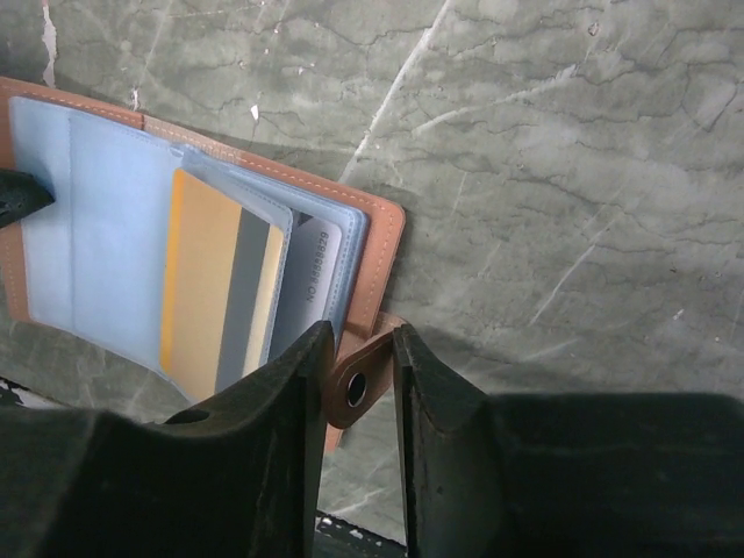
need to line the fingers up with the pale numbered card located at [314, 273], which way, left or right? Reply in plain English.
From the hand's current position, the pale numbered card located at [314, 273] is to the left.
